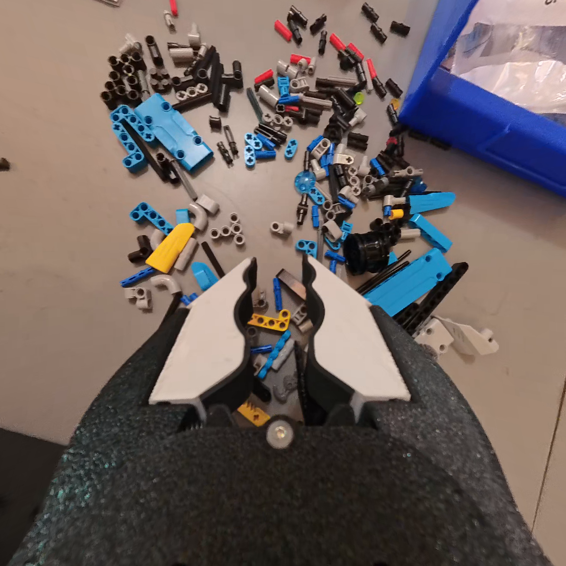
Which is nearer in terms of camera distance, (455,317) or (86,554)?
(86,554)

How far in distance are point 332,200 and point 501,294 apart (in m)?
0.16

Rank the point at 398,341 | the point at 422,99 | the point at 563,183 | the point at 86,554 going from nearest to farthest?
the point at 86,554 < the point at 398,341 < the point at 422,99 < the point at 563,183

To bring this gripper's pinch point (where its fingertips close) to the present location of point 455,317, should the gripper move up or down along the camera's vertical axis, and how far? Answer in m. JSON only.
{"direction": "down", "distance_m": 0.043}

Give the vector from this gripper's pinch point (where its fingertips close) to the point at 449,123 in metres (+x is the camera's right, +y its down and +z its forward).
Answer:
(0.115, -0.094, 0.011)

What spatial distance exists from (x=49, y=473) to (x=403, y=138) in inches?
13.36

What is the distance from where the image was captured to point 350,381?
0.07m

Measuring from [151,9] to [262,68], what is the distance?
0.09 m

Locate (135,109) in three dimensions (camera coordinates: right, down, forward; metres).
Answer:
(-0.103, -0.122, 0.167)

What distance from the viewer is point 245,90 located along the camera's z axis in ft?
0.60

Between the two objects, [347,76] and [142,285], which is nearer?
[142,285]

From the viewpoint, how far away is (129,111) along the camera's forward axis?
16.6cm

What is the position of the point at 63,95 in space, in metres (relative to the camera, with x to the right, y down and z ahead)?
(-0.156, -0.133, 0.169)

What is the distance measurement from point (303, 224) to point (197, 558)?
0.570 ft

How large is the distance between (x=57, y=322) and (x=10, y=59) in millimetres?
187

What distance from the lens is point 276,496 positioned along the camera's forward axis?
4.3 centimetres

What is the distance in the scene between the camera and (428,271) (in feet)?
0.60

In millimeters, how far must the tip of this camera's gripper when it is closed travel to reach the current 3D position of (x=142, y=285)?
101

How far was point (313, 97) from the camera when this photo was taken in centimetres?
18.6

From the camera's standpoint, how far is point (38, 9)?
6.68 inches

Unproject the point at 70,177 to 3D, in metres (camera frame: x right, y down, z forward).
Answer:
(-0.149, -0.074, 0.167)

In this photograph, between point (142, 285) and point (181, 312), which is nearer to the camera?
point (181, 312)

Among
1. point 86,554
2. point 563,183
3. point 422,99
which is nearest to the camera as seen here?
point 86,554

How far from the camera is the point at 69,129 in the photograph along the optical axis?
16.8 cm

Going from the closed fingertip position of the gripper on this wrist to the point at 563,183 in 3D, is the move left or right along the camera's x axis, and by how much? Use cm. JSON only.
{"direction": "right", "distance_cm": 20.8}

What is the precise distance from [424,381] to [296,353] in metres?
0.11

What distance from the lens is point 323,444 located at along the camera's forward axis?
0.05 m
